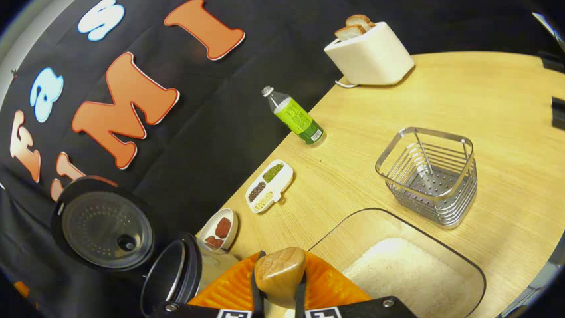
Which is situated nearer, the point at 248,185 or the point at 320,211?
the point at 320,211

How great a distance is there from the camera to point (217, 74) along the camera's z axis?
0.65 meters

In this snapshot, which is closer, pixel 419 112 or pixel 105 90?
pixel 419 112

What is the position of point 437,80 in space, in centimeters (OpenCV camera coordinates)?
(34.3, -19.4, 34.4)

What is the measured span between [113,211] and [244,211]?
385 mm

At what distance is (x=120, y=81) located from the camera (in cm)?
52.3

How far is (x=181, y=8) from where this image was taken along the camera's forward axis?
506mm

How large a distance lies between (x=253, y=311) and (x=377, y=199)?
281mm

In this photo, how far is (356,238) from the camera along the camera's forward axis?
0.905 feet

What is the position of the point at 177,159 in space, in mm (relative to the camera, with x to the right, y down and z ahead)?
(-373, 4, 693)

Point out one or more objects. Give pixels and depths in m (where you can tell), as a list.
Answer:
- wooden spoon (280, 269): 0.096 m
- rice cooker (175, 273)
- wire chopstick holder (429, 174)
- table (488, 100)

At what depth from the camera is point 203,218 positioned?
80.3cm

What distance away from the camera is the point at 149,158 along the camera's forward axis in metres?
0.65

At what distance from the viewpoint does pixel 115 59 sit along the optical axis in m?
0.49

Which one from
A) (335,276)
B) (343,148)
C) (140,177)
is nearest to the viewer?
(335,276)

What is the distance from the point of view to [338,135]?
0.52 meters

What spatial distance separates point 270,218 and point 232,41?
654mm

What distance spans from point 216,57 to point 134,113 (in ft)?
1.17
